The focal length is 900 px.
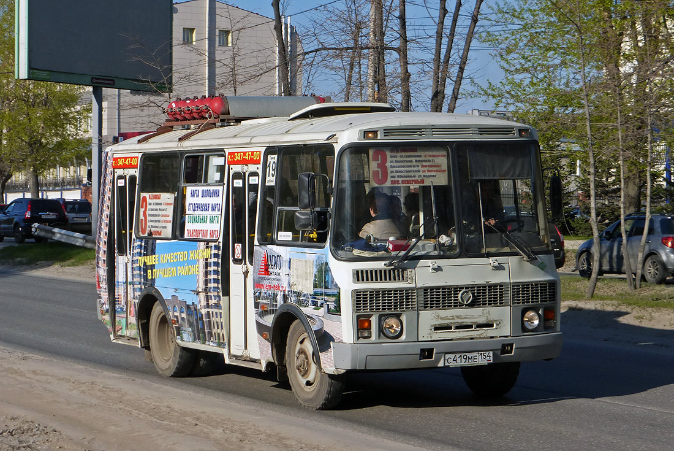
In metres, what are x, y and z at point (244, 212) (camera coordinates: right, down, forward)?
(-0.90, -0.13, 8.82)

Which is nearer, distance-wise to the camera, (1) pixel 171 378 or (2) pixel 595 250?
(1) pixel 171 378

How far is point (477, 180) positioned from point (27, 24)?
69.9 ft

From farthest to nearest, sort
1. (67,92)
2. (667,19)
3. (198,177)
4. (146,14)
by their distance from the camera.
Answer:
(67,92) → (146,14) → (667,19) → (198,177)

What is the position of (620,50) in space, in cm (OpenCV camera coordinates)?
(533, -330, 1702)

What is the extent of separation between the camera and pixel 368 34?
19.1 meters

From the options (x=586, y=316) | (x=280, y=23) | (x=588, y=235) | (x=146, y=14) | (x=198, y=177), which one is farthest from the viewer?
(x=588, y=235)

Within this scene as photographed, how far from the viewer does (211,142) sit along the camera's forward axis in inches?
369

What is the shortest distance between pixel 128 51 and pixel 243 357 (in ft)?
68.5

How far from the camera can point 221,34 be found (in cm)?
5659

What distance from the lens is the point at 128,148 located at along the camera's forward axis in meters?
10.8

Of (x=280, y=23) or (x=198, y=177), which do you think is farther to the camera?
(x=280, y=23)

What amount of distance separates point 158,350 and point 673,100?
10.7m

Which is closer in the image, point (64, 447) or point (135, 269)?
point (64, 447)

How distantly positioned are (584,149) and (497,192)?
1419cm

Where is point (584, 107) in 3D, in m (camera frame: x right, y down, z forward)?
(4.56, -2.16, 16.64)

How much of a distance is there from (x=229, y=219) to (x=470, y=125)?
265 cm

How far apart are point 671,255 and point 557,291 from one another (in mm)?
13092

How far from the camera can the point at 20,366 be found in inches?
402

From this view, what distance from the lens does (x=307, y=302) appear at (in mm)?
7762

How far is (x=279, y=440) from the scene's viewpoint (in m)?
6.63

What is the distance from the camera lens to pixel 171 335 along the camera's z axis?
1016cm

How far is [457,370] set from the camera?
10.1m
